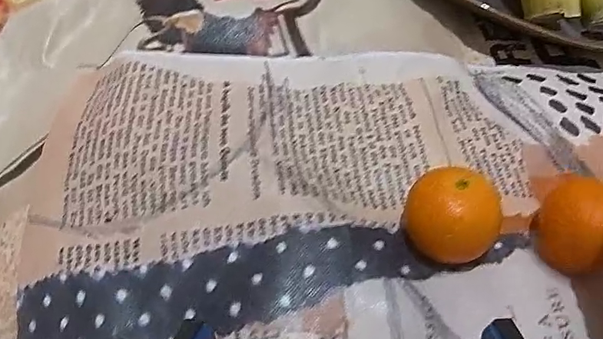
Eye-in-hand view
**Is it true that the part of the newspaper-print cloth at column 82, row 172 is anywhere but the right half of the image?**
yes

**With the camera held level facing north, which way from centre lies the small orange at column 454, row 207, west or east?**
east

